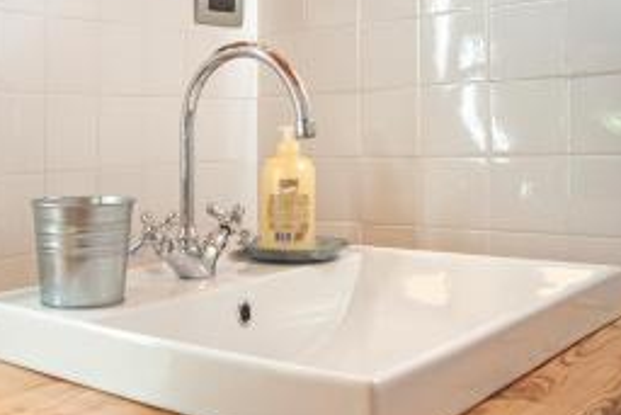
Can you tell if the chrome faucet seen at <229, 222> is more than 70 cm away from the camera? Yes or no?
yes
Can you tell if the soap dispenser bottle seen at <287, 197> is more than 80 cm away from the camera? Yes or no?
yes
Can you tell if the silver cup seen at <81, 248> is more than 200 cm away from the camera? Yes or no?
no
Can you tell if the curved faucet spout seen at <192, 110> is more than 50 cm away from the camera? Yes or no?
yes
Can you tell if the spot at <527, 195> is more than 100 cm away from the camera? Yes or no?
yes
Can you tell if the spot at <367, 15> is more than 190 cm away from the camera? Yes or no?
no
